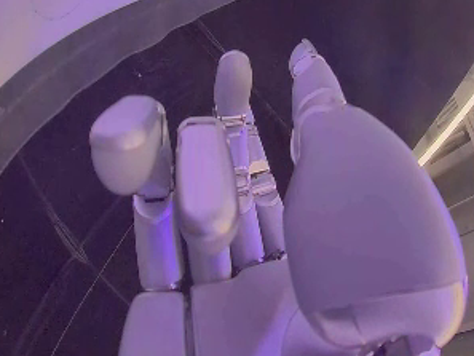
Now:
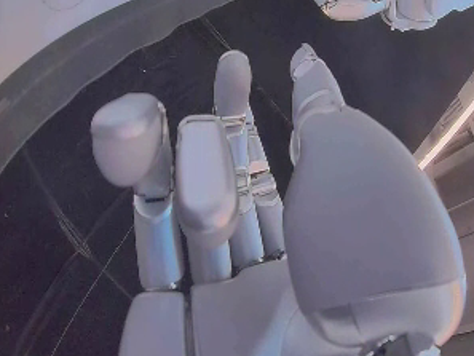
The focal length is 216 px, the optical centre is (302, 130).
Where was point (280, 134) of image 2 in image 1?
[278, 138]
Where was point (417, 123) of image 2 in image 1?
[414, 123]
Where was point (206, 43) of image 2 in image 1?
[201, 47]
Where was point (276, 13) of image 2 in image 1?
[271, 16]
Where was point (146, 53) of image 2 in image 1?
[140, 57]
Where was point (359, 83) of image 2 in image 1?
[354, 85]
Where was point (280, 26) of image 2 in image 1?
[274, 28]
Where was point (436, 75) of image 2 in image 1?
[431, 76]
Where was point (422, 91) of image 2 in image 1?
[417, 92]
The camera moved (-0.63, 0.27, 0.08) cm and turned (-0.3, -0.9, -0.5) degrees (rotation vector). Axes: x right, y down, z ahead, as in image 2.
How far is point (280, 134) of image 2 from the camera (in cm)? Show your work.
Same point in image 1: (278, 138)
Lens distortion: small
Corrected for the turn = (278, 138) rotated by (0.3, 0.9, 0.5) degrees = (281, 137)
Parallax in y = 137 - 134 = 3 px, too small to triangulate
Estimated depth ~ 85.6 cm
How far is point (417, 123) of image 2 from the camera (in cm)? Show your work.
Same point in image 1: (414, 123)
Lens distortion: too large to triangulate
Estimated depth ~ 123.4 cm
